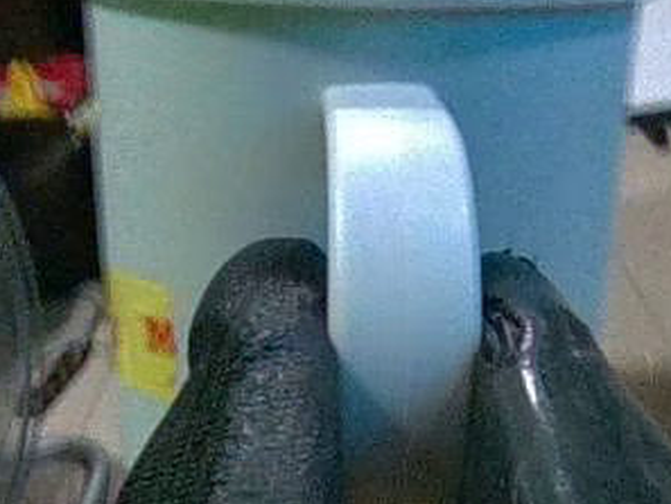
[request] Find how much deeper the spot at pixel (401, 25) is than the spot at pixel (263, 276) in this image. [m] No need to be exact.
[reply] 0.02 meters.
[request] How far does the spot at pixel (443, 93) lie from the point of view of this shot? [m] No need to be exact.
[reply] 0.10 meters.
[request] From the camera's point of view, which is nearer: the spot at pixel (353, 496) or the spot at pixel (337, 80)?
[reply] The spot at pixel (353, 496).
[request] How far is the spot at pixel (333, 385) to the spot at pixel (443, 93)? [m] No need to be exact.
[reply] 0.05 meters.
